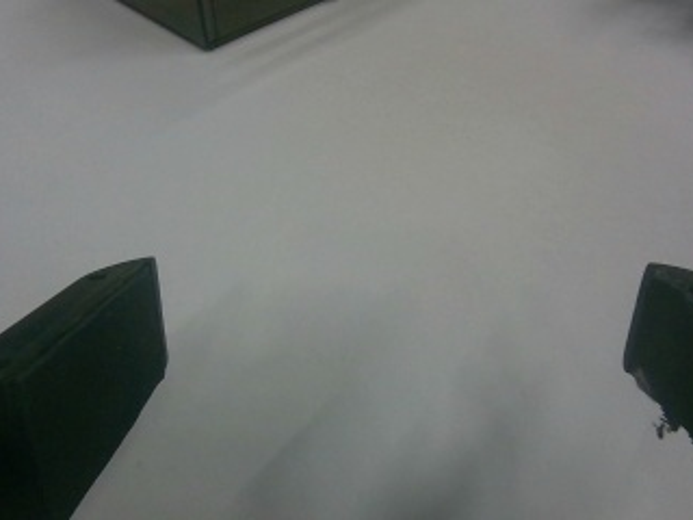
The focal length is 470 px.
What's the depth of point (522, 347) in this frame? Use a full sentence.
The image puts point (522, 347) at a depth of 6.1 inches.

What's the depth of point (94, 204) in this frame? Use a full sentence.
The image puts point (94, 204) at a depth of 7.1 inches.

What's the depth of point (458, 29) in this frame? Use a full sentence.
The image puts point (458, 29) at a depth of 11.4 inches.

